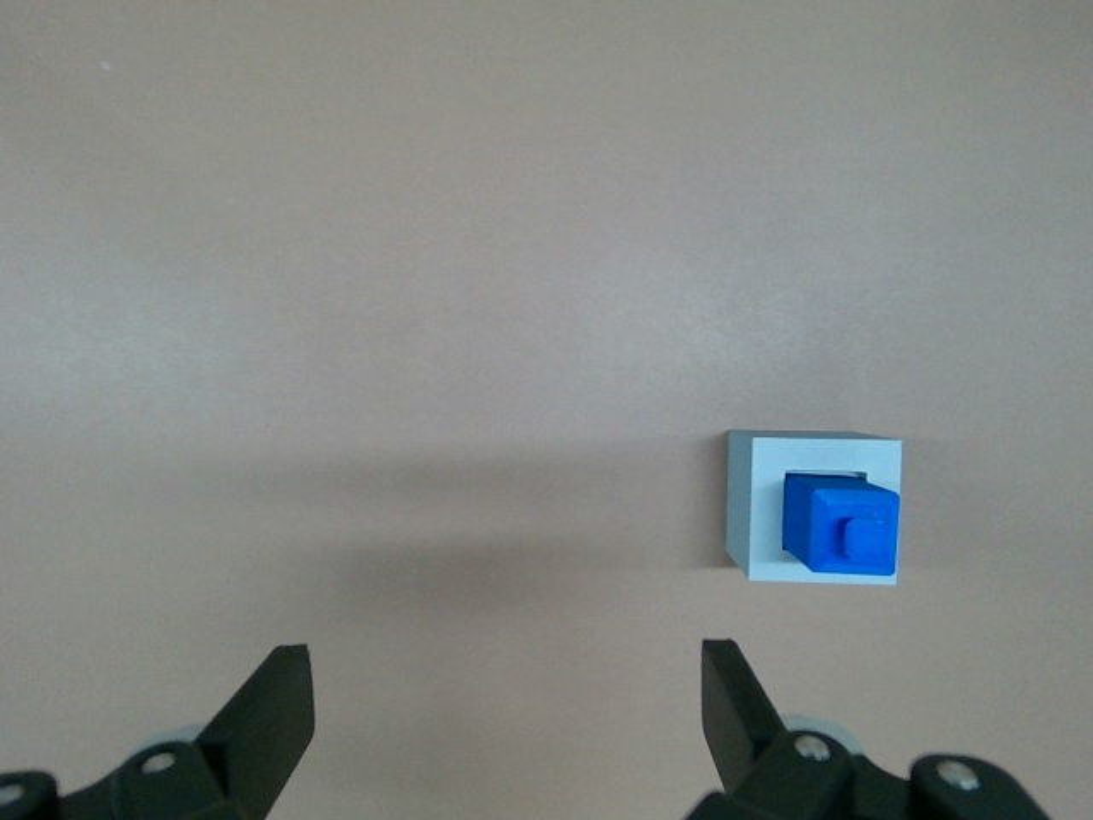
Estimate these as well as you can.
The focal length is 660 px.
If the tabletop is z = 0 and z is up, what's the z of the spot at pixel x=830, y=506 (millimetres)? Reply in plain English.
The spot at pixel x=830, y=506 is 131 mm above the tabletop.
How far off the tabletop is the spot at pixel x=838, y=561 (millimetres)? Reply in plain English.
Relative to the tabletop, the height of the spot at pixel x=838, y=561 is 133 mm.
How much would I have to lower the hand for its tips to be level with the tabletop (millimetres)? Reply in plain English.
The tool tip's height over the tabletop is 340 mm.
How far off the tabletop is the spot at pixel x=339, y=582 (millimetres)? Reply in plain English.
Measured up from the tabletop, the spot at pixel x=339, y=582 is at 0 mm.
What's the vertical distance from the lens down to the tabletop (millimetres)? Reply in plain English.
The lens's height over the tabletop is 491 mm.
